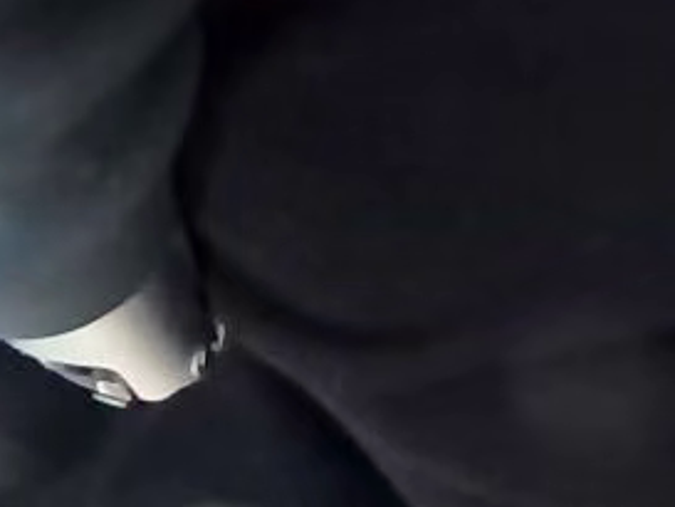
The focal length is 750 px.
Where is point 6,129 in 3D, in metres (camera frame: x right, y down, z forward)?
(-0.026, -0.010, 0.057)

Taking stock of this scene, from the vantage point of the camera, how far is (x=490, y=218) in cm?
6.8

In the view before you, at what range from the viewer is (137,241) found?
0.244 feet

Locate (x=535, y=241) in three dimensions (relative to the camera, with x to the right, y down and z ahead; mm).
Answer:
(18, -1, 68)

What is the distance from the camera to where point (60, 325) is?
0.258 feet

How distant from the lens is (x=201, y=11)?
0.206 feet

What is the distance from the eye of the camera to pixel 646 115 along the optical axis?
0.065 meters

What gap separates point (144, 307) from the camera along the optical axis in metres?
0.082

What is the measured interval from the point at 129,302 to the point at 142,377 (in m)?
0.015

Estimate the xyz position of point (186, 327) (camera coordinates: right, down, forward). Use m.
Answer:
(-0.018, 0.009, 0.088)

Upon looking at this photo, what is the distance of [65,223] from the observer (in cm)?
6.9

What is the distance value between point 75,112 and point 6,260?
0.020 m

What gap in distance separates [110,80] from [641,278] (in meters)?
0.049

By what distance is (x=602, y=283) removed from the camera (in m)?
0.068

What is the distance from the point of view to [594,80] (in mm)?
64
